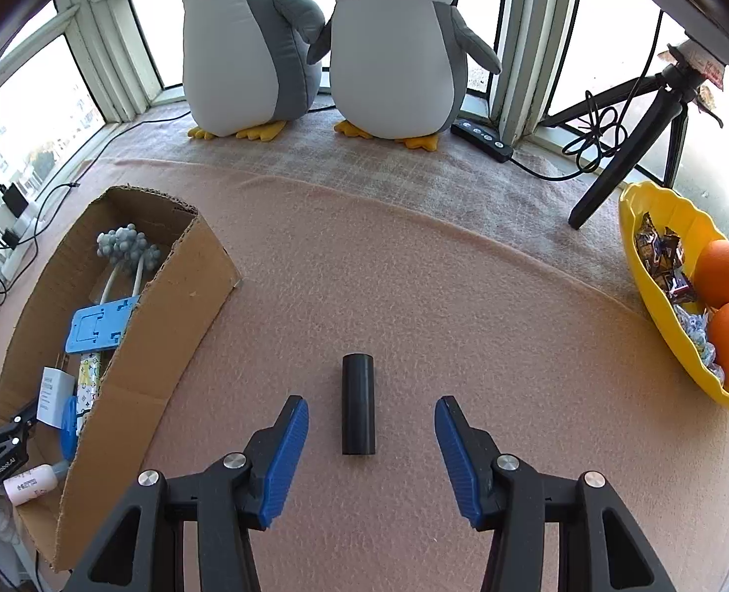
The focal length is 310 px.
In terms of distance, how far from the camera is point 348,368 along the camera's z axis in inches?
6.01

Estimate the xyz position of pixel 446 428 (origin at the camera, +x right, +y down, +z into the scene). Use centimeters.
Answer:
(2.8, 4.5, 9.4)

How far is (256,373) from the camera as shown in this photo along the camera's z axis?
168mm

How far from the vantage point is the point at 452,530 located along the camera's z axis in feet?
0.390

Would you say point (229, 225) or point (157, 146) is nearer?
point (229, 225)

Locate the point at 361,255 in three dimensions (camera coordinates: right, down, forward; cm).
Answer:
(-0.2, -2.7, 20.4)

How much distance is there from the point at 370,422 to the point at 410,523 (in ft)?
0.197

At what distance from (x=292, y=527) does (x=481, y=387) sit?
5.14 inches

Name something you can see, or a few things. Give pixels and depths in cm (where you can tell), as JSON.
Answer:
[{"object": "cardboard box", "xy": [181, 327], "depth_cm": 15.3}, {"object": "yellow bowl", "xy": [666, 327]}, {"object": "black tripod", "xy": [643, 136]}, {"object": "black cylinder", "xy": [358, 409], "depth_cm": 14.2}]

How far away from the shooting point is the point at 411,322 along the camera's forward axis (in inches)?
7.00

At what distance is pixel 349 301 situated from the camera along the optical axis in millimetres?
187

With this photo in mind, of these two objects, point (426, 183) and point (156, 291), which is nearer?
point (156, 291)

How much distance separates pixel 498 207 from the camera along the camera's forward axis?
225 mm

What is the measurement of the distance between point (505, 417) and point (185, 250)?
0.638ft

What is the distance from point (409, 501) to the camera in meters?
0.129

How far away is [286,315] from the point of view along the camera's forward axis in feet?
0.607

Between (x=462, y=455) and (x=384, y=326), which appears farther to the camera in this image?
(x=384, y=326)

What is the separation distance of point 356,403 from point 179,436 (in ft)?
0.381
